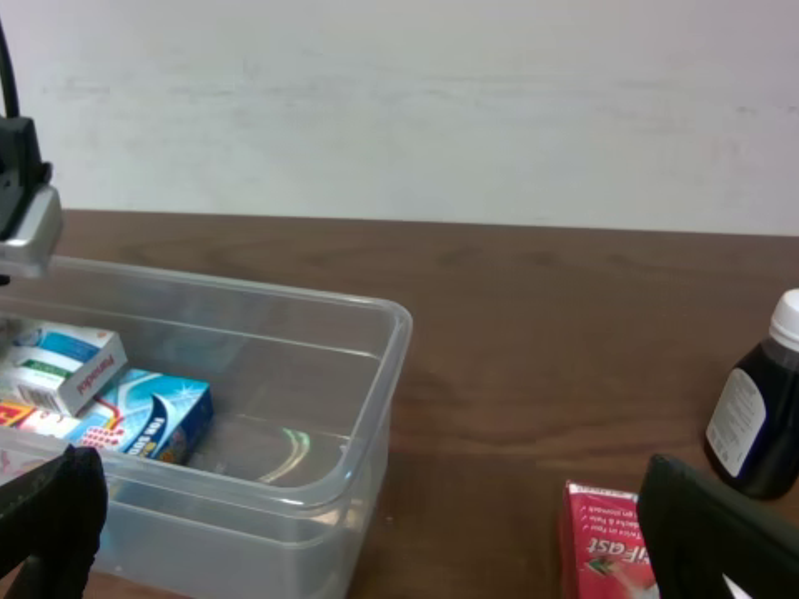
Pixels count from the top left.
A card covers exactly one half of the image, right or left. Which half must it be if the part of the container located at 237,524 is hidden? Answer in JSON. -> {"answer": "left"}
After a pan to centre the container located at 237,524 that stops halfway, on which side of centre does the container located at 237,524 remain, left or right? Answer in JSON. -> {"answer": "left"}
